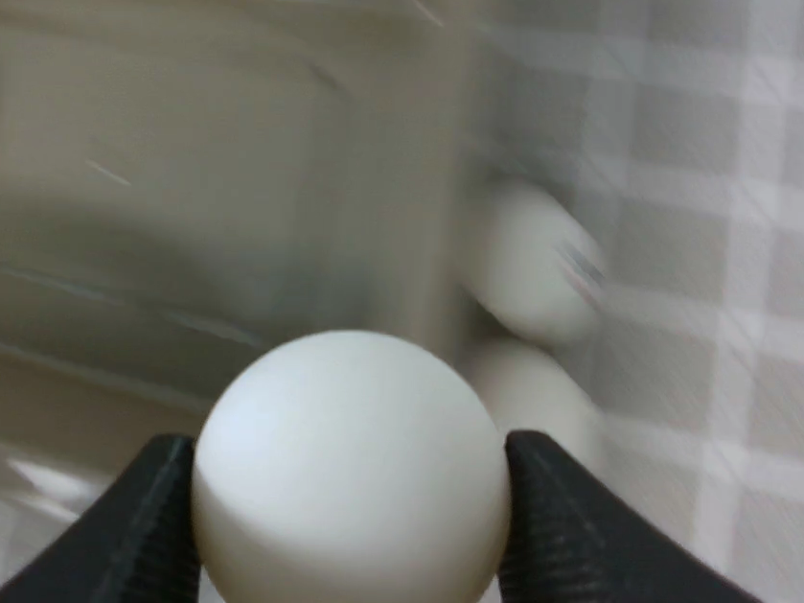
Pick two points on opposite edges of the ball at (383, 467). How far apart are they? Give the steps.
True size ≈ 3.7 cm
Edge pixels: (195, 467), (506, 467)
Size in pixels = 506 - 195 = 311 px
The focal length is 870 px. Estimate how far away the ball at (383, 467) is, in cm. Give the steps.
Depth = focal length * true size / size in pixels = 870 * 3.7 / 311 = 10.4 cm
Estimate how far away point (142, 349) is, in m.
0.334
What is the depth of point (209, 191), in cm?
34.1
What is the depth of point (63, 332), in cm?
34.3
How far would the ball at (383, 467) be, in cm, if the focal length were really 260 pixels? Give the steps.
Depth = focal length * true size / size in pixels = 260 * 3.7 / 311 = 3.1 cm
